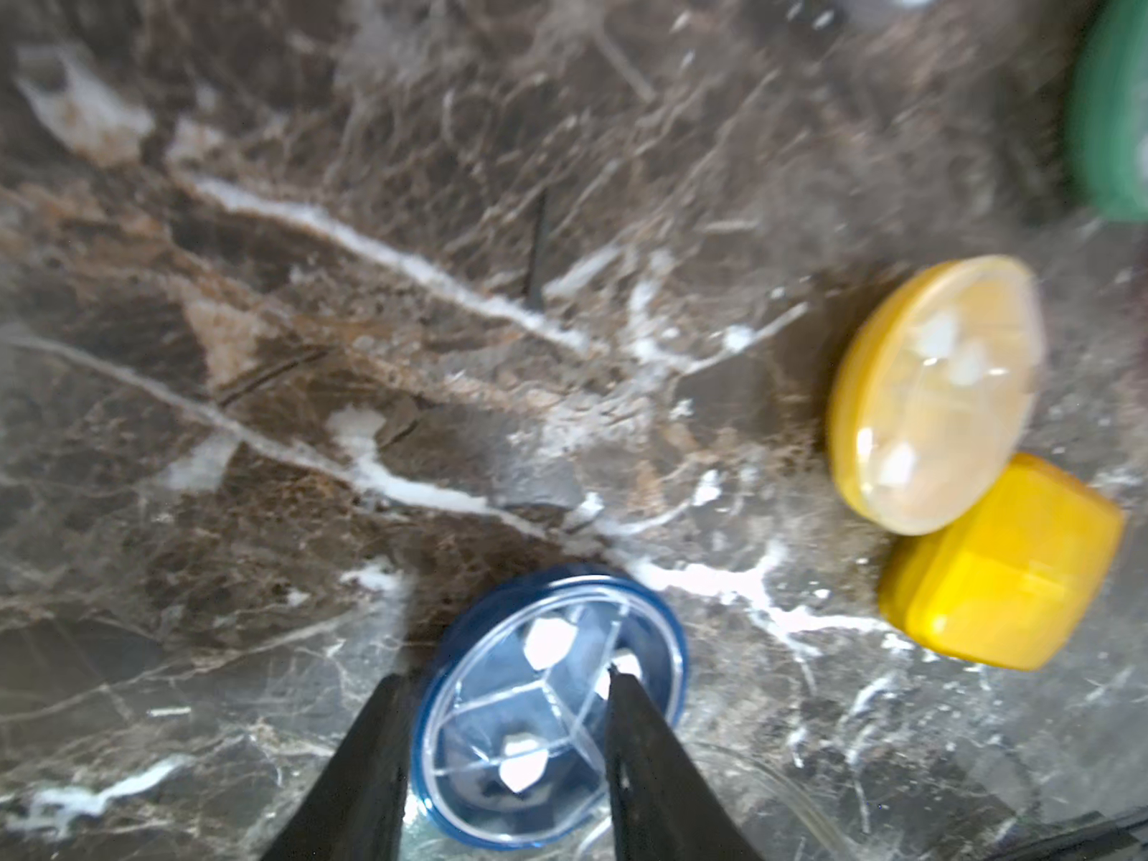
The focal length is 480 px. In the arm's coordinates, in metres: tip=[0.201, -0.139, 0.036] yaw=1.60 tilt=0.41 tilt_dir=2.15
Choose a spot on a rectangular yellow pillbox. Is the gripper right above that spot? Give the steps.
Rectangular yellow pillbox: at (988, 587)
Spot straight below the gripper: (481, 648)
Offset right in the picture ≈ 0.177 m
Offset up in the picture ≈ -0.017 m (measured parallel to the ground, though from here the point appears above the landing spot)
Picture right, in the arm's axes = (cos(yaw), sin(yaw)) = (cos(1.60), sin(1.60)) = (-0.029, 1.000)
Picture up, in the arm's axes = (-sin(yaw), cos(yaw)) = (-1.000, -0.029)
Move = offset right × picture right + offset up × picture up = 0.177 × (-0.029, 1.000) + (-0.017) × (-1.000, -0.029) = (0.012, 0.177) m
Target = tip + move = (0.201, -0.139) + (0.012, 0.177) = (0.213, 0.038) m
Distance to move = √(0.012² + 0.177²) = 0.177 m
Lined up (within 0.02 m)? 0.177 ≥ 0.02, so no
